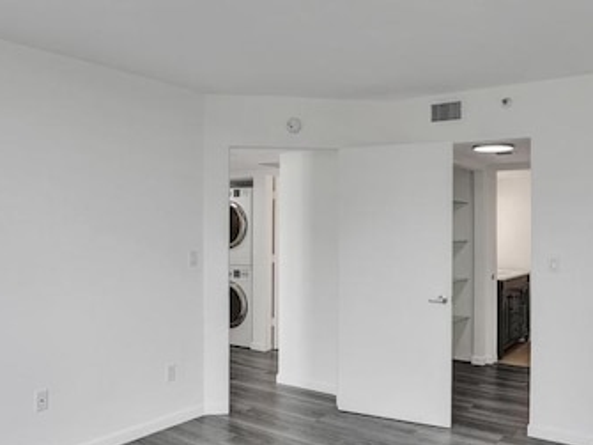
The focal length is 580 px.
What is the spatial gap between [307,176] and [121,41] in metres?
2.33

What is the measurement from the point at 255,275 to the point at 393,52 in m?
3.97

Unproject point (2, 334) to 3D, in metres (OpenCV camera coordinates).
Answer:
(-1.58, 0.60, 3.12)

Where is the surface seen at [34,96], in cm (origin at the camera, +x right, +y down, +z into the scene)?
(-147, -70, 329)

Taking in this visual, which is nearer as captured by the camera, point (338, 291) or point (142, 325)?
point (142, 325)

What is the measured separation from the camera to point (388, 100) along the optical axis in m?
4.45

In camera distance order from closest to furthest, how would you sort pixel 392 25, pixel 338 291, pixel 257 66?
pixel 392 25
pixel 257 66
pixel 338 291

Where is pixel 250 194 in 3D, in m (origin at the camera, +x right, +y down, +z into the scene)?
(-0.54, -0.33, 6.90)

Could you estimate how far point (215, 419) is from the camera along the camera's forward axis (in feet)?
13.8

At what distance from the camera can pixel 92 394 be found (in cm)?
357

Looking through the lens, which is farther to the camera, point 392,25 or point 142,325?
point 142,325

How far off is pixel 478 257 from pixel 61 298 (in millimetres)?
4157

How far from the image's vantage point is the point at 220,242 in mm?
4307

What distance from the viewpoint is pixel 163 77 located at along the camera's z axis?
12.6ft

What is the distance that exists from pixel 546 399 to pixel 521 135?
5.83ft

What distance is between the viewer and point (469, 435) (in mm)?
3901

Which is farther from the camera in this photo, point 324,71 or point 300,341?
point 300,341

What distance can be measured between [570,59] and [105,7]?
2574 millimetres

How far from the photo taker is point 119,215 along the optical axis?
3.73m

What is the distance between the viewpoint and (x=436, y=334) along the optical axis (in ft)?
13.5

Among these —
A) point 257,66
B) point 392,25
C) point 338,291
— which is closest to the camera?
point 392,25

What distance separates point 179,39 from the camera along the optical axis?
121 inches

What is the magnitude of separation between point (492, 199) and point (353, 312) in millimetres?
2488
